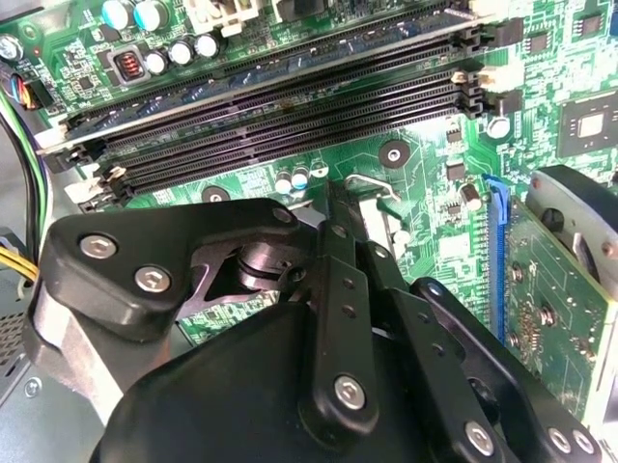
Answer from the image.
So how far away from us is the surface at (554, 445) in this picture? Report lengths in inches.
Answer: Looks like 3.0 in.
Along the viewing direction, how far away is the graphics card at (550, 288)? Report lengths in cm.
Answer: Approximately 12.3 cm.
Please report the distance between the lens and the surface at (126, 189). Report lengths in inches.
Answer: Somewhere near 5.9 in.
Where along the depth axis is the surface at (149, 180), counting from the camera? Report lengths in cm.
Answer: Depth: 15.1 cm.
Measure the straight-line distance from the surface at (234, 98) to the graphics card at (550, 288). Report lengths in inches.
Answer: That's roughly 4.8 in.
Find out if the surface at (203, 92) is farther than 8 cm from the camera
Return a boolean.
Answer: True
